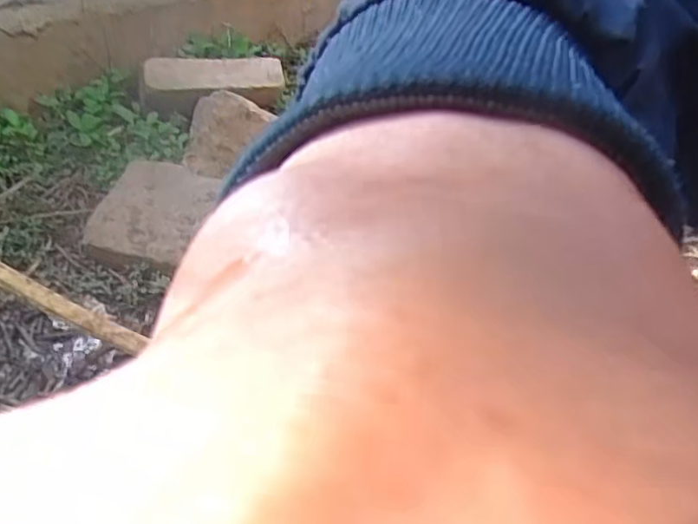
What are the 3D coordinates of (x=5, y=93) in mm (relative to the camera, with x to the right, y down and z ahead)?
(-607, -298, 1097)

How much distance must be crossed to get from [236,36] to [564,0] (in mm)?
1285

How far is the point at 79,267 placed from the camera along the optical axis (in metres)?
0.960

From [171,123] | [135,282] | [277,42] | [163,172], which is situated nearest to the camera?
[135,282]

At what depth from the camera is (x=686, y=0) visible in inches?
6.32

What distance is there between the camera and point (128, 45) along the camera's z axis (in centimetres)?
120.1

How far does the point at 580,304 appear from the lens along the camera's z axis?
0.099 meters

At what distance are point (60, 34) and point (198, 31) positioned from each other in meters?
0.272

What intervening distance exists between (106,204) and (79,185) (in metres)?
0.127

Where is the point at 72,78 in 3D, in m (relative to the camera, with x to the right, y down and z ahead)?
(-0.515, -0.342, 1.157)

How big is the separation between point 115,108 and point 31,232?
0.314 metres

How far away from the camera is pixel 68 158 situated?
1.139 m

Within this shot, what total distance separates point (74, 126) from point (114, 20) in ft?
0.711

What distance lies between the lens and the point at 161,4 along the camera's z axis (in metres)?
1.198

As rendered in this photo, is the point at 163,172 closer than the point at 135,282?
No

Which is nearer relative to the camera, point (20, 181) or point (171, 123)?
point (20, 181)

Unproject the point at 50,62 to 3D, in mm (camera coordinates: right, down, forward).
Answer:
(-536, -359, 1116)

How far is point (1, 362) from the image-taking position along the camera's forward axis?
2.738 feet

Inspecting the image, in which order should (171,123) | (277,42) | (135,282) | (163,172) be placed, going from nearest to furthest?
(135,282), (163,172), (171,123), (277,42)

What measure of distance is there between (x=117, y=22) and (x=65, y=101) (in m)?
0.183

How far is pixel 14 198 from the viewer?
3.458 feet

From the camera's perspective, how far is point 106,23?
116.4cm

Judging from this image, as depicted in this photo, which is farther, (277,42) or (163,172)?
(277,42)
